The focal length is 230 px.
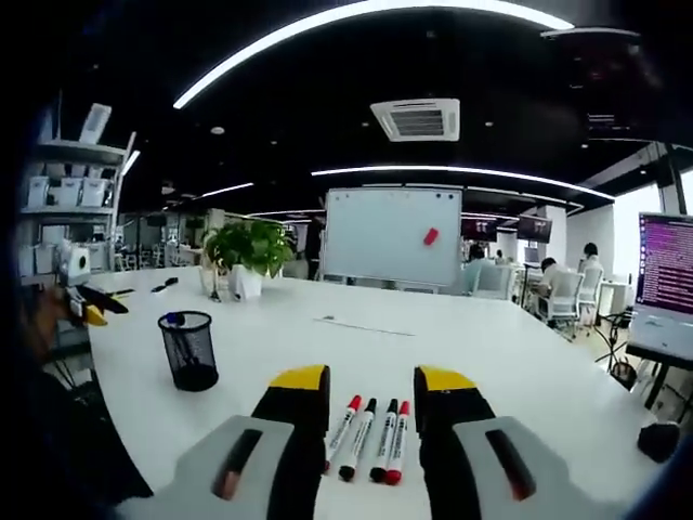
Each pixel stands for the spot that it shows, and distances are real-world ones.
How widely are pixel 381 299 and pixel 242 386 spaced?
72.0 centimetres

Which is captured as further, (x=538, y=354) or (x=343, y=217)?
(x=343, y=217)

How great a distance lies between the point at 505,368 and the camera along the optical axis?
13.63 inches

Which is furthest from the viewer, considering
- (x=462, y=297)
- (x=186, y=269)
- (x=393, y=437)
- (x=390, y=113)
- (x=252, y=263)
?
(x=390, y=113)

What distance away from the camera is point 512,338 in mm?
490

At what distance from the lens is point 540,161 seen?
2759 millimetres

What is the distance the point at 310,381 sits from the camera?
8.6 centimetres

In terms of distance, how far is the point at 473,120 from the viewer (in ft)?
7.361

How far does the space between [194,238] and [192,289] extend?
5287mm

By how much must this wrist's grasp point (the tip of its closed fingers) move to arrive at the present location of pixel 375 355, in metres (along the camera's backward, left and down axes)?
(-0.302, -0.013, 0.126)

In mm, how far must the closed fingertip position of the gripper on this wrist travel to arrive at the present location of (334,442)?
146

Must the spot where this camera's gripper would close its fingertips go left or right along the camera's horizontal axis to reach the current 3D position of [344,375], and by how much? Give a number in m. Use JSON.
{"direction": "left", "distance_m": 0.042}

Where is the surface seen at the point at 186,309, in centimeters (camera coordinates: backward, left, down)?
(-55.9, 56.3, 14.2)

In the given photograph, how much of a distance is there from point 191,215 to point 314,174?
3.555m

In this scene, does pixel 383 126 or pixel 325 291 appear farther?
pixel 383 126

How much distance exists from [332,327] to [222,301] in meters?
0.445

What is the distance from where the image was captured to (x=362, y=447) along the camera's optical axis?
0.589 feet

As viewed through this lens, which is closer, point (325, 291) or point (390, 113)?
point (325, 291)

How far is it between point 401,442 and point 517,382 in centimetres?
24.9

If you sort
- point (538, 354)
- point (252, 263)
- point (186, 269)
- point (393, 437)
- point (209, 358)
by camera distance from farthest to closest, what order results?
point (186, 269)
point (252, 263)
point (538, 354)
point (209, 358)
point (393, 437)

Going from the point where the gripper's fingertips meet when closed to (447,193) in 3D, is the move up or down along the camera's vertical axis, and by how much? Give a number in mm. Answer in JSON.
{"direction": "up", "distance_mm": 499}

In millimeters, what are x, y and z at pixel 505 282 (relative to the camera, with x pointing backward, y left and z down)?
(-2265, -1635, 202)

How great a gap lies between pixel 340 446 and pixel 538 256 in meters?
3.866

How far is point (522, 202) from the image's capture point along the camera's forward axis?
4.988 m

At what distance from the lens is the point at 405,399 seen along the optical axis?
28.5 cm

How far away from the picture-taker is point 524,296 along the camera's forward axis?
2722mm

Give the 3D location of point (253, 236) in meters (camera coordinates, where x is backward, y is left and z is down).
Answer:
(-0.762, 0.398, -0.102)
